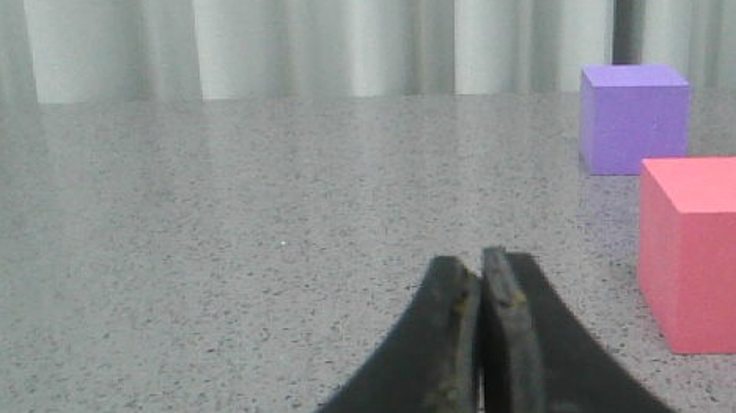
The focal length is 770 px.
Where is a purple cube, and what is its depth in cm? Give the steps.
Position in the image: (636, 105)
Edges: (635, 65), (635, 173)
Size in pixels = 173 − 65 = 108 px
Real size ≈ 7.4 cm
Distance = focal length × real size / size in pixels = 770 × 7.4 / 108 = 52.8 cm
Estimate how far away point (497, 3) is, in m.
0.70
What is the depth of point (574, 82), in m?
0.73
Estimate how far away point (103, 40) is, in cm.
69.2
